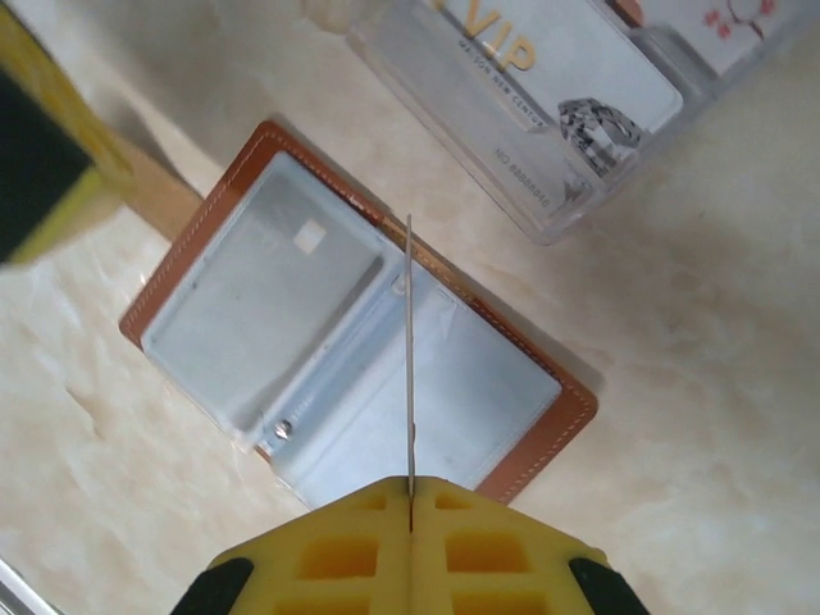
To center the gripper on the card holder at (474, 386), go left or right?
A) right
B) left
A
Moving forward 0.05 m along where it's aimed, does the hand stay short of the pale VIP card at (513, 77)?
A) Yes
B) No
A
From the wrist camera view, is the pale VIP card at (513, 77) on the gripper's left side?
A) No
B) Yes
A
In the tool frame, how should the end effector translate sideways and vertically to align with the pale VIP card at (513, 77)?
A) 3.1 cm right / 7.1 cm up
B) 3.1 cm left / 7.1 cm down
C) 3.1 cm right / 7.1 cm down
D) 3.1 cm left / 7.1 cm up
A
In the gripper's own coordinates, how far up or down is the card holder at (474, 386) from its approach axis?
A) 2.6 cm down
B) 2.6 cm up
A
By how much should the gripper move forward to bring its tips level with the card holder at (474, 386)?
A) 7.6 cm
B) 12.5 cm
A
